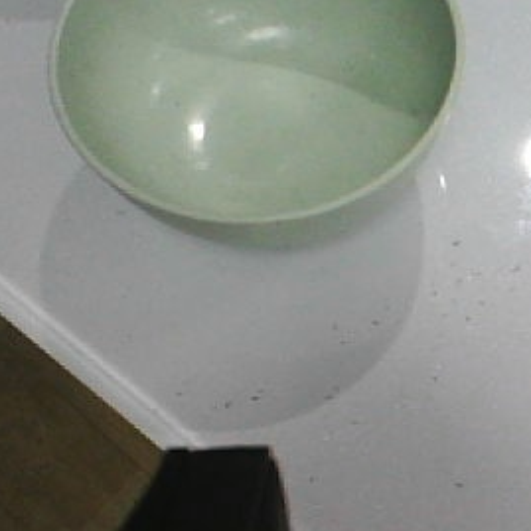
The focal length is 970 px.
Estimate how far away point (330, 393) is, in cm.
32.7
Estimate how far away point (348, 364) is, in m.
0.331
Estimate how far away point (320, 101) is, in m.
0.361
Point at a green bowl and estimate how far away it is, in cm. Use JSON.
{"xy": [255, 56], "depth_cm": 36.5}
